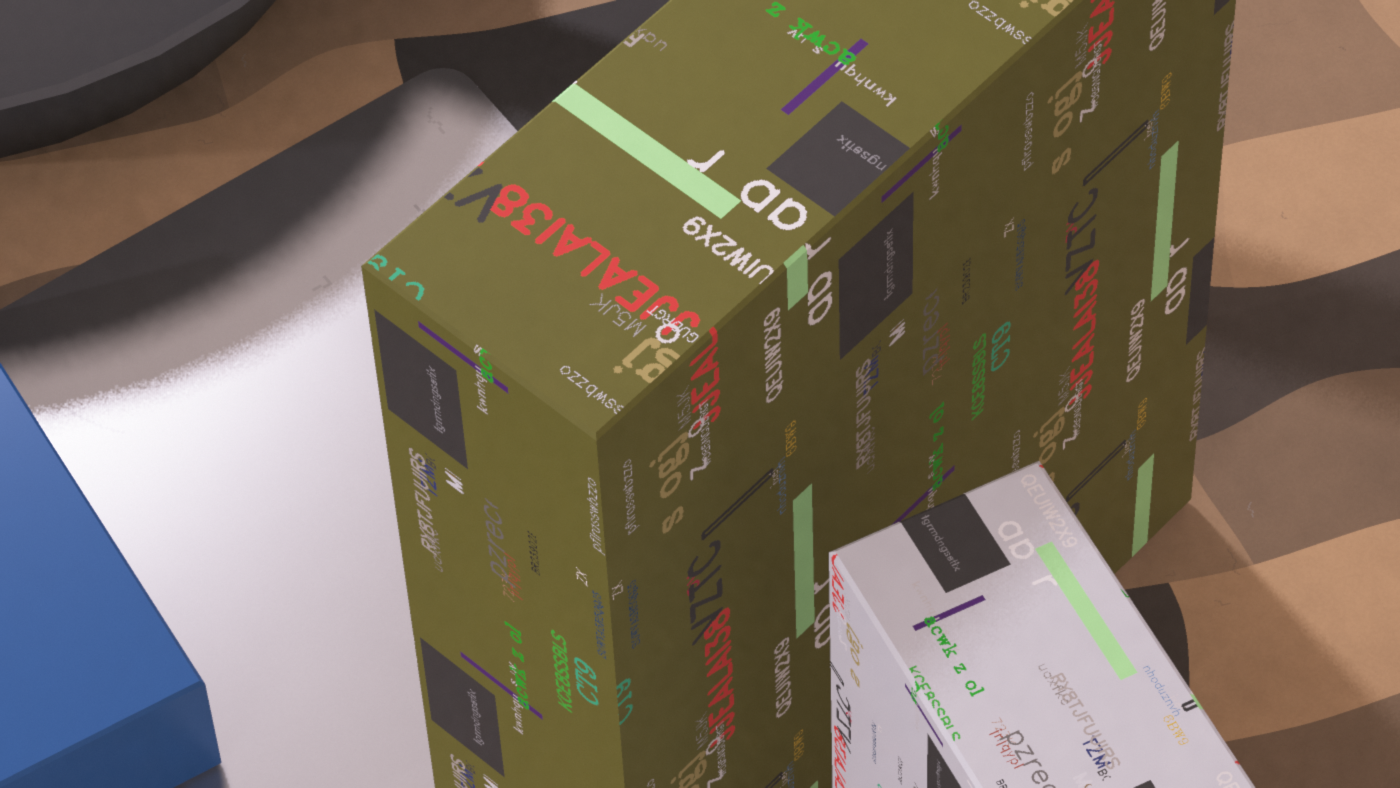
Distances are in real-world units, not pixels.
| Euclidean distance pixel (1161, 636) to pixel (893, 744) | 196mm |
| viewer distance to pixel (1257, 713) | 1010mm |
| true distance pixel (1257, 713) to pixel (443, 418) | 235mm |
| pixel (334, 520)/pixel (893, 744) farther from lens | pixel (334, 520) |
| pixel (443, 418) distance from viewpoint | 844mm |
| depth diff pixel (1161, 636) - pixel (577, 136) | 181mm |
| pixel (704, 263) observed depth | 825mm |
